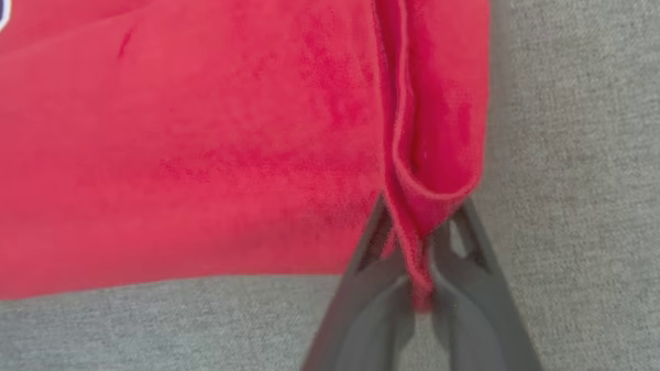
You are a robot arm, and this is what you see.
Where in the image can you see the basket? I don't see any basket in this image.
Find the depth of the point at (x=424, y=46). Answer in a sentence. It's 14.0 cm away.
What is the depth value of the jersey at (x=121, y=98)? Tell me briefly. Around 16.0 cm.
